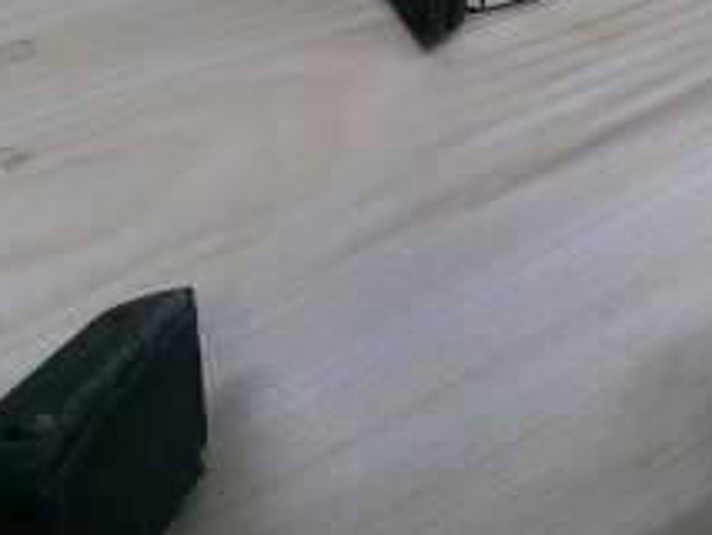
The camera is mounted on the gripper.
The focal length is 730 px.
camera depth of the point at 549,496 = 4.9 inches.
distance from the point at 152,41 to the point at 673,188 = 5.0 inches.
the point at 48,128 depth estimate = 6.7 inches.
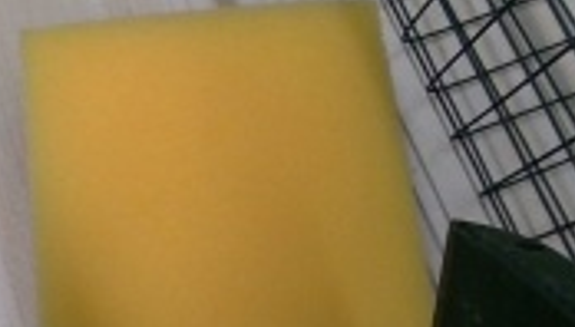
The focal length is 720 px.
camera depth of the sponge at pixel 236,308 = 5.0 inches.
distance from the sponge at pixel 236,308 to the point at 4,104 = 2.9 inches.
the point at 358,156 depth estimate = 5.6 inches.
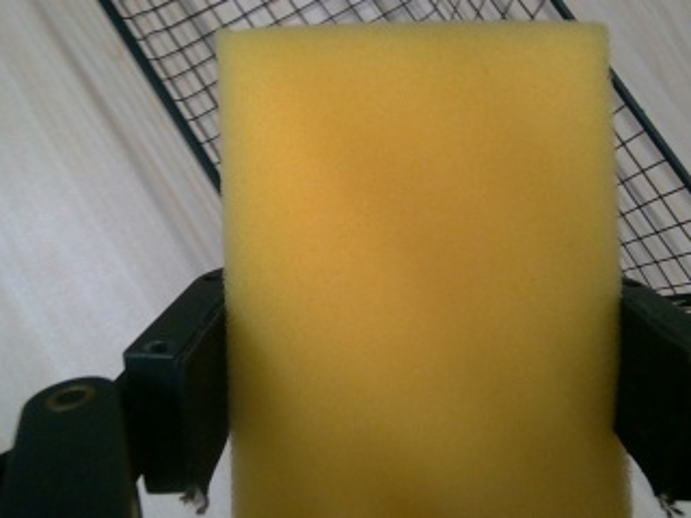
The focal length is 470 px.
camera depth of the sponge at pixel 417,268 = 2.8 inches.
distance from the point at 158,106 to the sponge at pixel 417,268 = 8.5 inches.
the point at 279,355 depth estimate = 3.0 inches.
